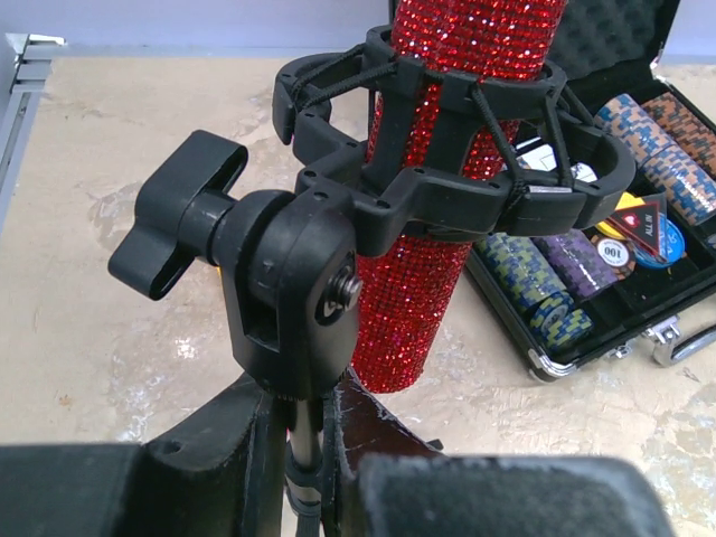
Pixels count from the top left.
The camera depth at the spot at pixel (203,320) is fourteen inches.
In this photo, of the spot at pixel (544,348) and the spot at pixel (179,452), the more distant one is the spot at pixel (544,348).
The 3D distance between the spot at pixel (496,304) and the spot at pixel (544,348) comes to two inches.
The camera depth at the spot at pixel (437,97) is four inches.
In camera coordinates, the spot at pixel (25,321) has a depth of fourteen inches.
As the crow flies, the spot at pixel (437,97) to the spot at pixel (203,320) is twelve inches.
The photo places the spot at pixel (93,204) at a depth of sixteen inches.
